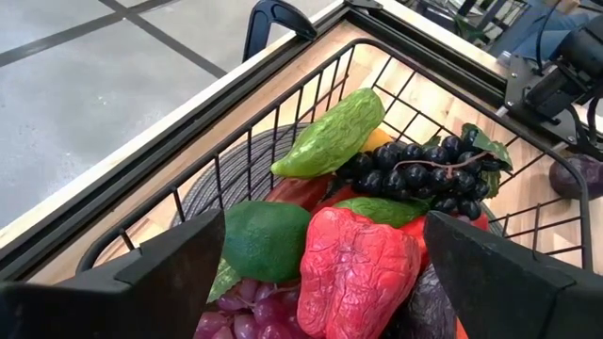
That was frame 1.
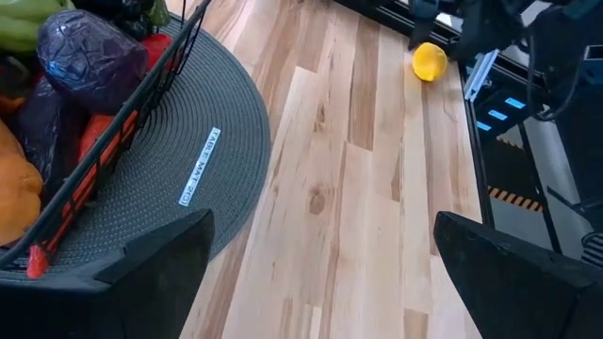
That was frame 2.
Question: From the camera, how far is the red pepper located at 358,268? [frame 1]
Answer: 5.7 in.

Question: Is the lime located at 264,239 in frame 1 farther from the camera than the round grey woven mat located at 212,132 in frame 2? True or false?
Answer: False.

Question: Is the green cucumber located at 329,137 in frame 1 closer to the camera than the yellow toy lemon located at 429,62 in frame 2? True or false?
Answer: True.

